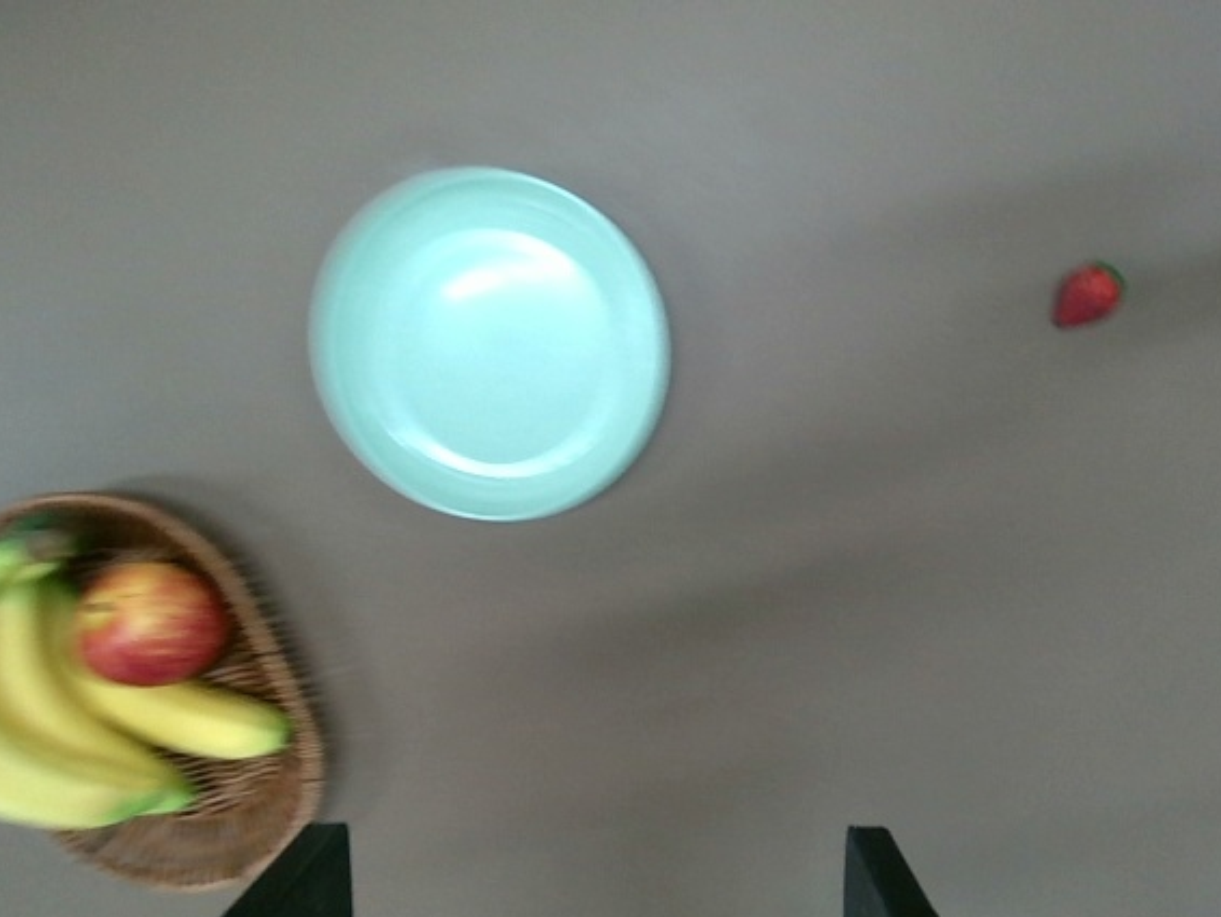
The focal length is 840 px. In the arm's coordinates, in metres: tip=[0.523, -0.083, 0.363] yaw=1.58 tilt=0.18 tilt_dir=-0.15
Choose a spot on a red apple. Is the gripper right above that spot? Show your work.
Red apple: at (152, 620)
Going straight down, the gripper lands at: (653, 472)
Error right in the picture ≈ -0.288 m
Error up in the picture ≈ -0.068 m
Picture right, in the arm's axes = (cos(yaw), sin(yaw)) = (cos(1.58), sin(1.58)) = (-0.009, 1.000)
Picture up, in the arm's axes = (-sin(yaw), cos(yaw)) = (-1.000, -0.009)
Move = error right × picture right + error up × picture up = -0.288 × (-0.009, 1.000) + (-0.068) × (-1.000, -0.009) = (0.071, -0.287) m
Goal = tip + move = (0.523, -0.083) + (0.071, -0.287) = (0.594, -0.370) m
Distance to move = √(0.071² + (-0.287)²) = 0.296 m
Lined up (within 0.02 m)? 0.296 ≥ 0.02, so no
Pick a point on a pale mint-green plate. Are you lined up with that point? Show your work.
Pale mint-green plate: at (490, 350)
Going straight down, the gripper lands at: (653, 472)
Error right in the picture ≈ -0.095 m
Error up in the picture ≈ 0.076 m
Picture right, in the arm's axes = (cos(yaw), sin(yaw)) = (cos(1.58), sin(1.58)) = (-0.009, 1.000)
Picture up, in the arm's axes = (-sin(yaw), cos(yaw)) = (-1.000, -0.009)
Move = error right × picture right + error up × picture up = -0.095 × (-0.009, 1.000) + 0.076 × (-1.000, -0.009) = (-0.075, -0.096) m
Goal = tip + move = (0.523, -0.083) + (-0.075, -0.096) = (0.448, -0.179) m
Distance to move = √((-0.075)² + (-0.096)²) = 0.122 m
Lined up (within 0.02 m)? 0.122 ≥ 0.02, so no
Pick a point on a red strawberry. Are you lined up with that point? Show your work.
Red strawberry: at (1090, 292)
Going straight down, the gripper lands at: (653, 472)
Error right in the picture ≈ 0.250 m
Error up in the picture ≈ 0.103 m
Picture right, in the arm's axes = (cos(yaw), sin(yaw)) = (cos(1.58), sin(1.58)) = (-0.009, 1.000)
Picture up, in the arm's axes = (-sin(yaw), cos(yaw)) = (-1.000, -0.009)
Move = error right × picture right + error up × picture up = 0.250 × (-0.009, 1.000) + 0.103 × (-1.000, -0.009) = (-0.105, 0.249) m
Goal = tip + move = (0.523, -0.083) + (-0.105, 0.249) = (0.418, 0.166) m
Distance to move = √((-0.105)² + 0.249²) = 0.270 m
Lined up (within 0.02 m)? 0.270 ≥ 0.02, so no
